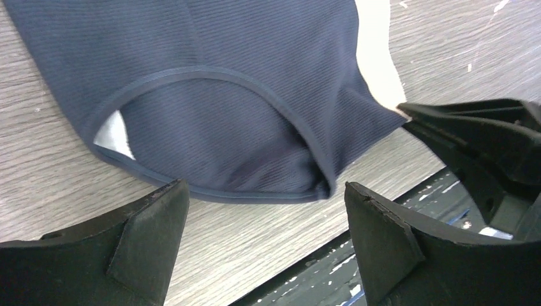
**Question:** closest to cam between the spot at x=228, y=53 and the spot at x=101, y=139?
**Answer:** spot at x=101, y=139

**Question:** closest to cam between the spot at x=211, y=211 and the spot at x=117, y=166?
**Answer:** spot at x=117, y=166

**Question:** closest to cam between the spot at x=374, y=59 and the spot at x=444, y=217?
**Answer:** spot at x=374, y=59

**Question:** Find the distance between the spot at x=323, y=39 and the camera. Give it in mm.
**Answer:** 209

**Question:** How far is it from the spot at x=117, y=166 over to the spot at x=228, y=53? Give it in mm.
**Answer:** 97

